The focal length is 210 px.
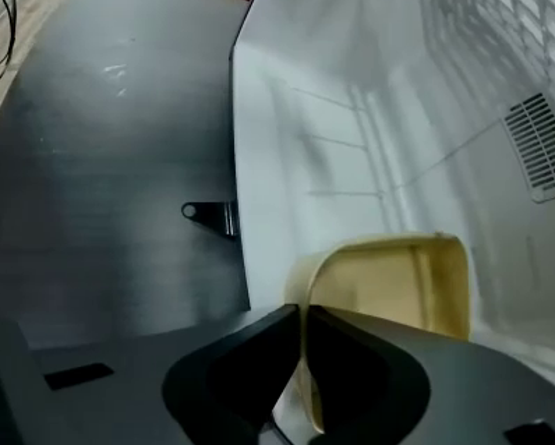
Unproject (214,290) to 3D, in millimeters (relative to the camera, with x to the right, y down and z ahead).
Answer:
(-62, 67, 203)

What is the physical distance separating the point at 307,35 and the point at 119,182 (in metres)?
0.251

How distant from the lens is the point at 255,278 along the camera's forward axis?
167 mm

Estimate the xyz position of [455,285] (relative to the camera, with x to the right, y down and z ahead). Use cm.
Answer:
(15.3, 6.0, 14.3)

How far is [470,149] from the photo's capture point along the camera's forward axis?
0.159 metres

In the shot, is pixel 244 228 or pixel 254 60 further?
pixel 254 60

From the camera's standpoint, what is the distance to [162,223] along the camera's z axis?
193 mm

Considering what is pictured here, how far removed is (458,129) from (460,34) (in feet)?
0.392

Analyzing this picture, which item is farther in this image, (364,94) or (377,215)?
(364,94)

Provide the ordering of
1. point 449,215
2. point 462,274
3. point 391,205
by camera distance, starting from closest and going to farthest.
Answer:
point 462,274
point 449,215
point 391,205

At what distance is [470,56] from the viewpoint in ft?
0.424

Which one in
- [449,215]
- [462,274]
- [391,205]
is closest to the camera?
[462,274]

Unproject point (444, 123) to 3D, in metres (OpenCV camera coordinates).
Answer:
(0.192, -0.114, 0.181)

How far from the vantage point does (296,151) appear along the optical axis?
0.669 feet

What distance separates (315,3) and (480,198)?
0.877 ft

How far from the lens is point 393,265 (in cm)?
15.0

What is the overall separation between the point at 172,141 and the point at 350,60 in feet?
0.795

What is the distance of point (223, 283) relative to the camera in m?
0.208

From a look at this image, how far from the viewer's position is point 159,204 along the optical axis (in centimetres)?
19.4

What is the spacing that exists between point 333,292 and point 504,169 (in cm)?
20.4

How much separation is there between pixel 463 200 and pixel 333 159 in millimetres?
155

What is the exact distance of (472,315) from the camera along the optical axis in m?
0.168

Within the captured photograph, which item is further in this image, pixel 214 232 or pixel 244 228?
pixel 214 232
